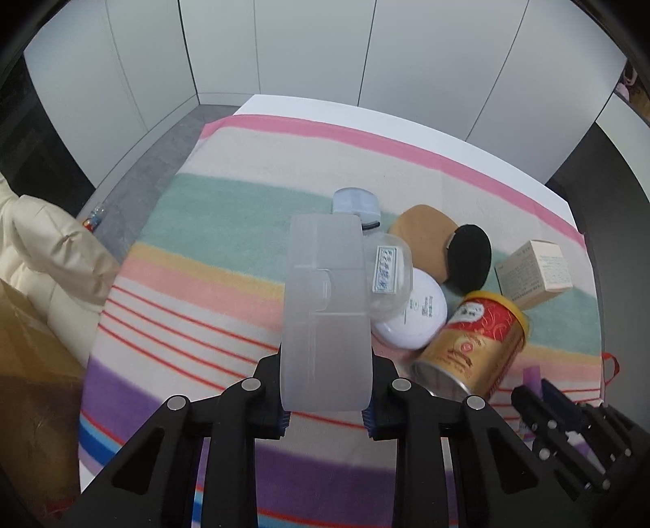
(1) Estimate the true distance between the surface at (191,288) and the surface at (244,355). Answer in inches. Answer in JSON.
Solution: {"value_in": 2.5}
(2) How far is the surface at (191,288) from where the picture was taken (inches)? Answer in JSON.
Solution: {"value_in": 6.4}
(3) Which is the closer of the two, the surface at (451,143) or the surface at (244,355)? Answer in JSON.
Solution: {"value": "surface at (244,355)"}
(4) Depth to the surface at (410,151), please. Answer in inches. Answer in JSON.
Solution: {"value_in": 9.5}
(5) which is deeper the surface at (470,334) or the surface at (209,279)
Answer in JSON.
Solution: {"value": "surface at (209,279)"}
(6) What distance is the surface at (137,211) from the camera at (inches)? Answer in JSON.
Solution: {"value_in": 29.1}
